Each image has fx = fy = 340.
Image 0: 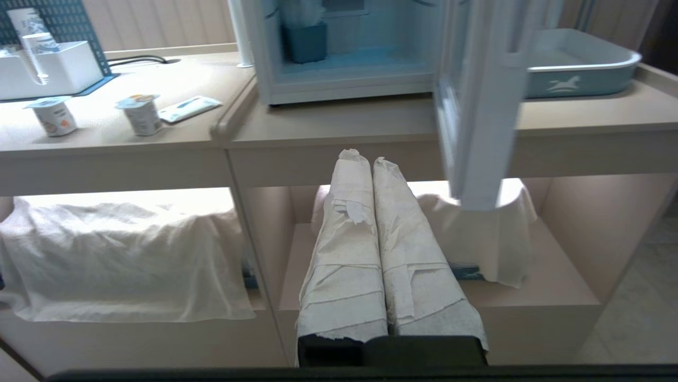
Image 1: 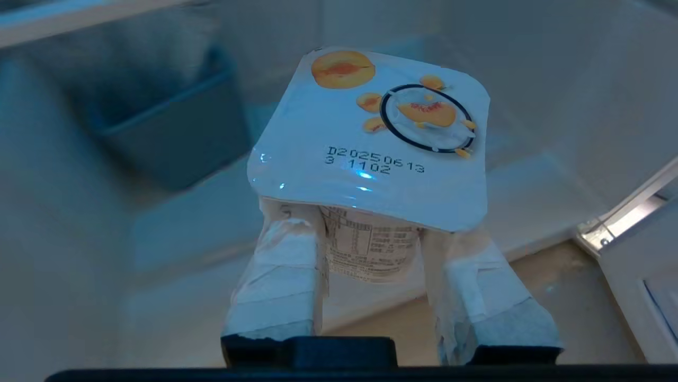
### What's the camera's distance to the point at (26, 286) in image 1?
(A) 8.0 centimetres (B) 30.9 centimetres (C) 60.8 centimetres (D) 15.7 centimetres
D

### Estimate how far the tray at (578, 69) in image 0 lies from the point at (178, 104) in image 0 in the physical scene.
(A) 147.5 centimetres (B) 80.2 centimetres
B

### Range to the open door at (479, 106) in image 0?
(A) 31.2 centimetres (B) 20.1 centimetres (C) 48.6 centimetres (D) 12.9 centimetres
A

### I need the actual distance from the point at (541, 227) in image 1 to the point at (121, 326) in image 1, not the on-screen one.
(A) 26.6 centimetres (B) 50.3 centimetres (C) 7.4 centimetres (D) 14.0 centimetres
A

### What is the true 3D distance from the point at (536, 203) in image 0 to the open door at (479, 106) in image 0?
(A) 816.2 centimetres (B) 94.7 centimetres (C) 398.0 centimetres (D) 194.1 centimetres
B

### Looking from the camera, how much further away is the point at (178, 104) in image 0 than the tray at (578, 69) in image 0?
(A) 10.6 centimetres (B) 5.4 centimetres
A

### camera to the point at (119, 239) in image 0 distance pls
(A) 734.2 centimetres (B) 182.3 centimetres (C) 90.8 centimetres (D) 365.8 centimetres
C

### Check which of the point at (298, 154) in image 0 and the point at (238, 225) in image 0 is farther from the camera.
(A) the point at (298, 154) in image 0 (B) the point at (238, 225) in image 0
B

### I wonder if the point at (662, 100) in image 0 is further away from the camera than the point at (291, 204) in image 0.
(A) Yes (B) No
B

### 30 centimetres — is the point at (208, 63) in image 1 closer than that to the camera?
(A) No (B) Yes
B

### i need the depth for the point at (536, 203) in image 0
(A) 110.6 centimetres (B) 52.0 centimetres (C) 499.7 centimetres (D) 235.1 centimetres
A

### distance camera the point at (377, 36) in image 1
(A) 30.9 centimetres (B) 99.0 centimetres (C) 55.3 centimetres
A

